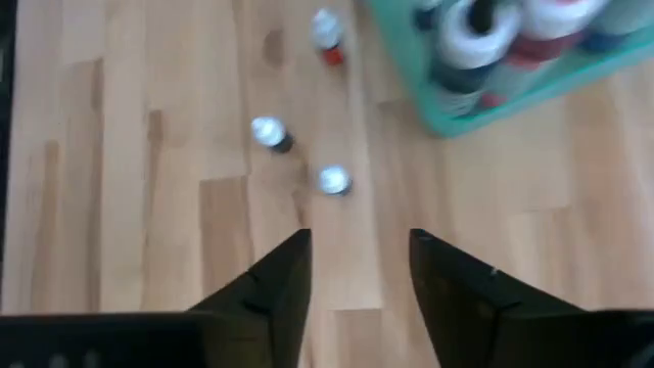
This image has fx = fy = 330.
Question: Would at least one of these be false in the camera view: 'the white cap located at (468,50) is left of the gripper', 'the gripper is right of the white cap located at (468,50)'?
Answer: yes

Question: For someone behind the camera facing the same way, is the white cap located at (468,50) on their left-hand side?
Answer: no

